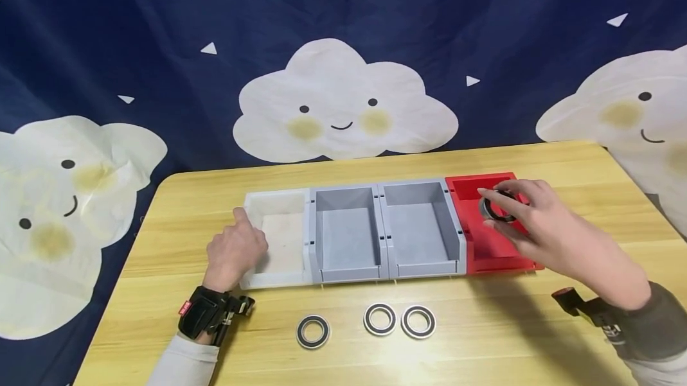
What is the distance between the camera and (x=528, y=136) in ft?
2.167

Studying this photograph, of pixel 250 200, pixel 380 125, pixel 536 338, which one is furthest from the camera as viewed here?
pixel 380 125

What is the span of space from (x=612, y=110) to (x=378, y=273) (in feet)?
1.835

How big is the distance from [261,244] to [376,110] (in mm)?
353

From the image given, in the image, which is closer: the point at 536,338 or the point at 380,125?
the point at 536,338

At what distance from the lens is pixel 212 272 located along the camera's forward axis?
434 mm

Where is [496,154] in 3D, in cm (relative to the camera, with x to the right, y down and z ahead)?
(34.1, -9.7, 66.6)

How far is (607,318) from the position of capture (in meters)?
0.303

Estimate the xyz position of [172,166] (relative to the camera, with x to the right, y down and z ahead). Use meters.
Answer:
(-0.399, -0.070, 0.706)

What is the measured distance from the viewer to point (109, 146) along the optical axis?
0.582 metres

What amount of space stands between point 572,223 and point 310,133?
47.6 cm

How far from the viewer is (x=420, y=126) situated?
627 mm

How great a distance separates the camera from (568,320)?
452 mm

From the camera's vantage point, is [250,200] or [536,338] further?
[250,200]

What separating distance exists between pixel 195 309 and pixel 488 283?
0.439 m

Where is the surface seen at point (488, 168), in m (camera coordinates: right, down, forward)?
(0.298, -0.056, 0.614)

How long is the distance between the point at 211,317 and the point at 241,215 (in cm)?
18.4

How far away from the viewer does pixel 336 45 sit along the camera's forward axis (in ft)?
1.594

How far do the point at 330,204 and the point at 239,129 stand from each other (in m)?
0.253

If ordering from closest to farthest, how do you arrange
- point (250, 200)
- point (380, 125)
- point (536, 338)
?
1. point (536, 338)
2. point (250, 200)
3. point (380, 125)

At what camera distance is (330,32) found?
465 millimetres

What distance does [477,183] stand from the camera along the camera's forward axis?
534mm
